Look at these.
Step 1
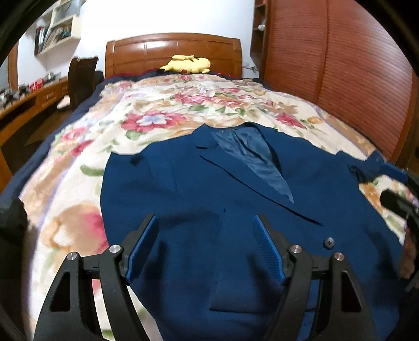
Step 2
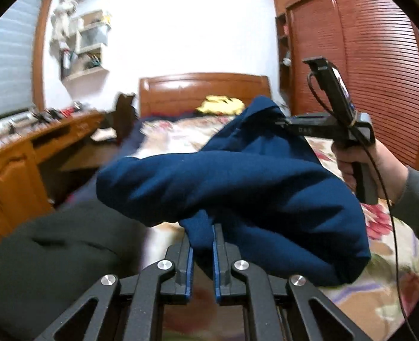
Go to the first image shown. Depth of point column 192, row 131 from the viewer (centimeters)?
Approximately 41.3 centimetres.
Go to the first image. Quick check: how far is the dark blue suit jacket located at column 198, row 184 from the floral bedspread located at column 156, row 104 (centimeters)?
Looks like 50.0 centimetres.
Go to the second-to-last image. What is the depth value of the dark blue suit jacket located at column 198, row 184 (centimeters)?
That's 24.3 centimetres.
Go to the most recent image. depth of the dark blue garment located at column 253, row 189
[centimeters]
The camera is 12.0 centimetres from the dark blue garment located at column 253, row 189.
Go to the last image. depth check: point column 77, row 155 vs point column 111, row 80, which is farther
I'd go with point column 111, row 80.
